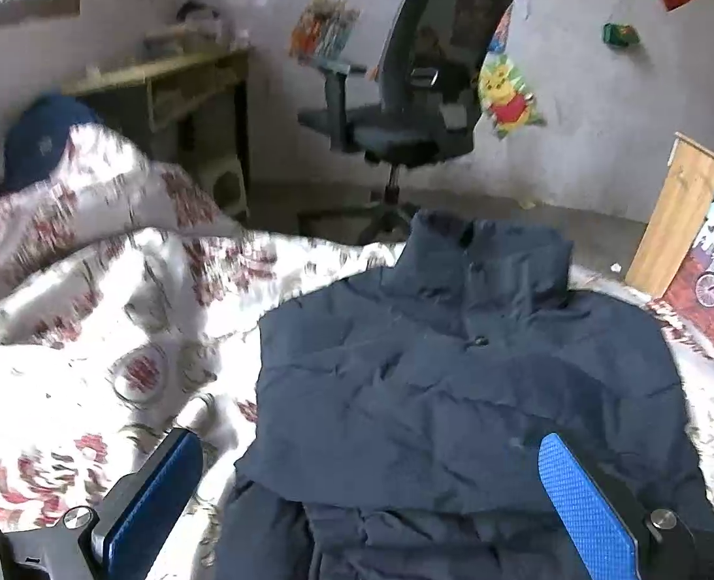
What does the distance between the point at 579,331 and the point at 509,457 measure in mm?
247

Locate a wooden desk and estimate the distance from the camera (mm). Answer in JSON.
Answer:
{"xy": [181, 82], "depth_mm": 941}

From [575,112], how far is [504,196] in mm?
641

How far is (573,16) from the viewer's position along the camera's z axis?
1.444 metres

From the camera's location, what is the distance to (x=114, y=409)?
29.6 centimetres

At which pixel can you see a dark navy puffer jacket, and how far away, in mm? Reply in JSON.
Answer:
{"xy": [449, 417], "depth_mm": 314}

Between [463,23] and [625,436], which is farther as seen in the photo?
[463,23]

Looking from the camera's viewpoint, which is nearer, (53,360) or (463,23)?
(53,360)

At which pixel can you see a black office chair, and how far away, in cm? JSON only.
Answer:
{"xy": [430, 95], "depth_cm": 100.1}

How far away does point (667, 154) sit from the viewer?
1815 millimetres

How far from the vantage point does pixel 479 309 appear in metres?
0.476

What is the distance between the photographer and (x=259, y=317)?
51.0 centimetres

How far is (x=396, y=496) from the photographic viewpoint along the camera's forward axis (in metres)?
0.280

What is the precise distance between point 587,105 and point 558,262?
72.65 inches

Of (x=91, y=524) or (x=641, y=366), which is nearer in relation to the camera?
(x=91, y=524)

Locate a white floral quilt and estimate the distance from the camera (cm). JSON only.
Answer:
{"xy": [57, 397], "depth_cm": 28.5}

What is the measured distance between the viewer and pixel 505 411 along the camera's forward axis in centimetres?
31.6

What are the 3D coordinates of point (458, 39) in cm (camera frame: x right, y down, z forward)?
(28.2, -71.8, 95.2)

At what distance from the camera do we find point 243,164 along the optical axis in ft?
6.279

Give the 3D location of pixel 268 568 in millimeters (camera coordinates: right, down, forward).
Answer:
(-64, 193, 226)

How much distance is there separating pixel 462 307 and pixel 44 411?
47.2 centimetres
